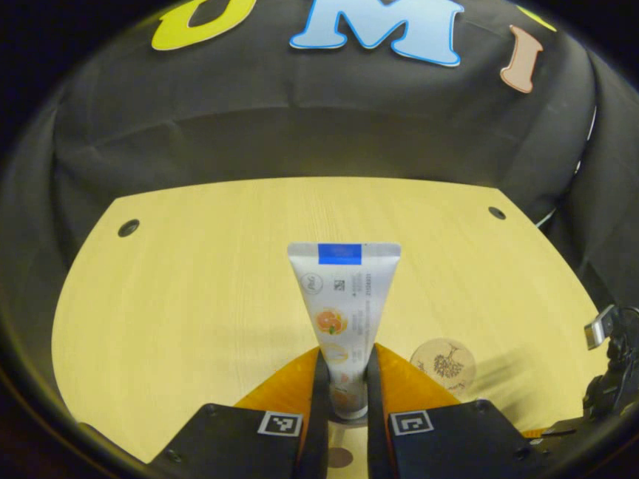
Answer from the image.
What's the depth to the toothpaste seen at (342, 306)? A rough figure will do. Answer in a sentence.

From the viewpoint of this photo, the toothpaste seen at (342, 306) is 0.09 m away.

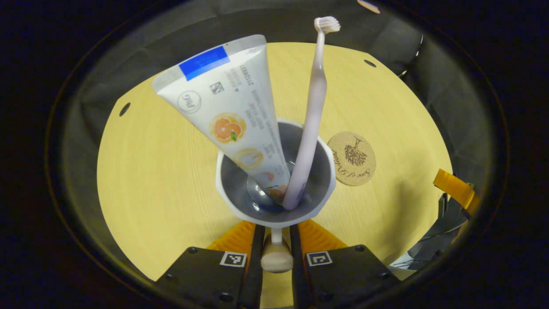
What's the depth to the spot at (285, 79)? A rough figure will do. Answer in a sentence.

From the viewpoint of this photo, the spot at (285, 79) is 0.25 m away.

